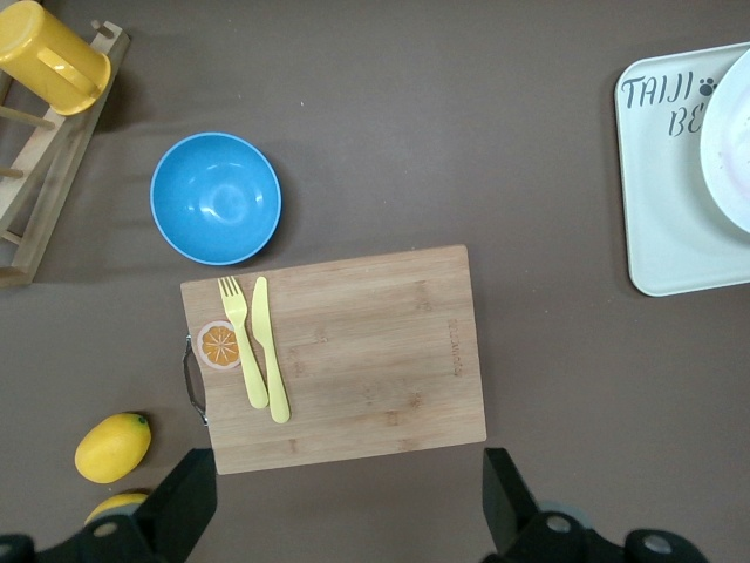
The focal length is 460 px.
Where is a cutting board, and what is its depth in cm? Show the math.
Position in the image: (352, 340)
Edge pixels: (203, 379), (477, 342)
Span in the image = sqrt((477 - 203)^2 + (379 - 342)^2) = 276 px
True span ≈ 32.3 cm
Depth = focal length * true span / span in the image = 460 * 32.3 / 276 = 53.8 cm
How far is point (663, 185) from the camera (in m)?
0.515
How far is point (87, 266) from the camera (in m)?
0.526
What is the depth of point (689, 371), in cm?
54.6
